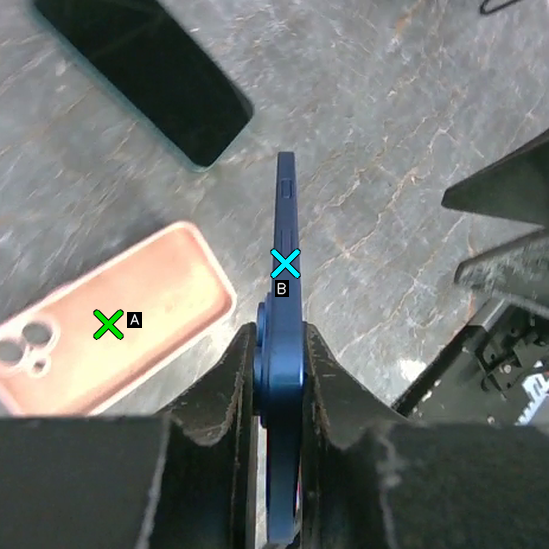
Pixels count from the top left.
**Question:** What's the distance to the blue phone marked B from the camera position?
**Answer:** I'd say 136 mm.

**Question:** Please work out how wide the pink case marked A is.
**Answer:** Best guess: 78 mm.

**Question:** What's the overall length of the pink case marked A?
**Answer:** Maybe 157 mm.

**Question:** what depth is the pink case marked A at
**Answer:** 296 mm.

